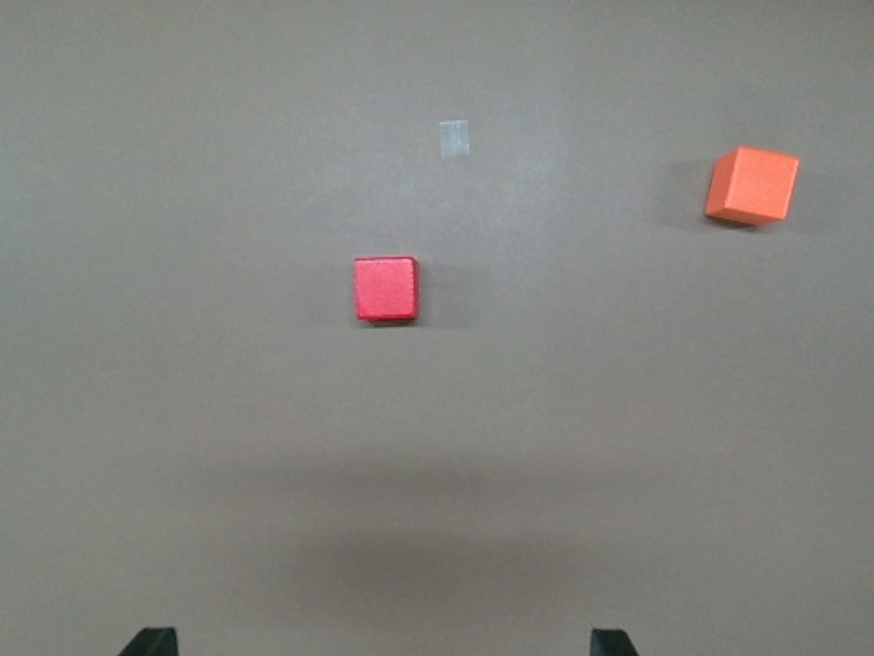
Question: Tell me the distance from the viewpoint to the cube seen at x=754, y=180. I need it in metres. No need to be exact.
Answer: Roughly 0.55 metres.

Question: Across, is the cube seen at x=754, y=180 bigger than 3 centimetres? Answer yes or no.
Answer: Yes.

